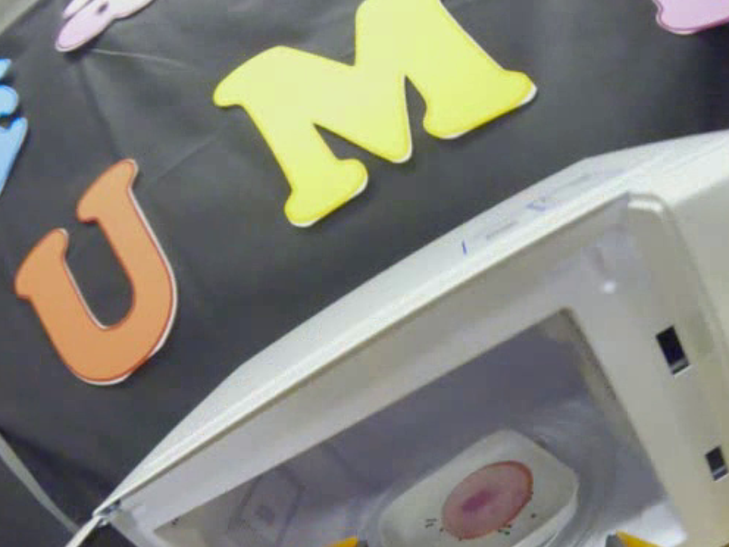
| nearer to lens (point (679, 319) / point (462, 113)) | Point (679, 319). |
| nearer to lens (point (722, 71) / point (669, 303)) | Point (669, 303). |
| nearer to lens (point (550, 274) / point (324, 113)) | Point (550, 274). |
| point (496, 256) camera range | 17.0 cm. |
